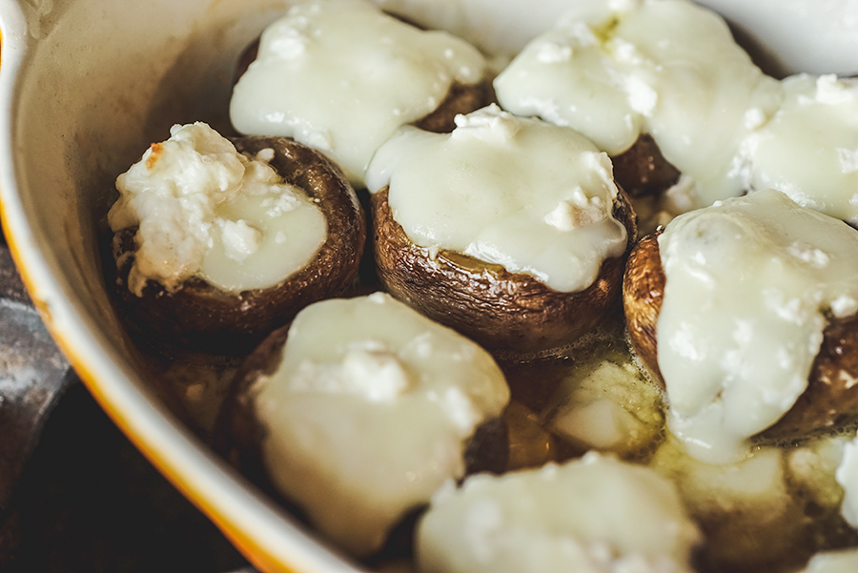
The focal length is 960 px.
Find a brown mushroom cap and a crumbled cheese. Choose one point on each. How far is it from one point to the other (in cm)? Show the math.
Brown mushroom cap: at (492, 291), depth ≈ 18.4 cm
Crumbled cheese: at (213, 214), depth ≈ 18.1 cm
Difference in the image plane ≈ 5.5 cm
Depth difference = 18.4 − 18.1 = 0.3 cm
Total distance = √(difference in the image plane² + depth difference²) = √(5.5² + 0.3²) = 5.5 cm
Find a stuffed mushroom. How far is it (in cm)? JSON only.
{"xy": [230, 237], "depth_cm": 17.8}
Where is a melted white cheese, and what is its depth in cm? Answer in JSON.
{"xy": [372, 413], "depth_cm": 15.4}
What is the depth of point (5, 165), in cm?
16.2
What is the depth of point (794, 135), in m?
0.202
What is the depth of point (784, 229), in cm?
18.0
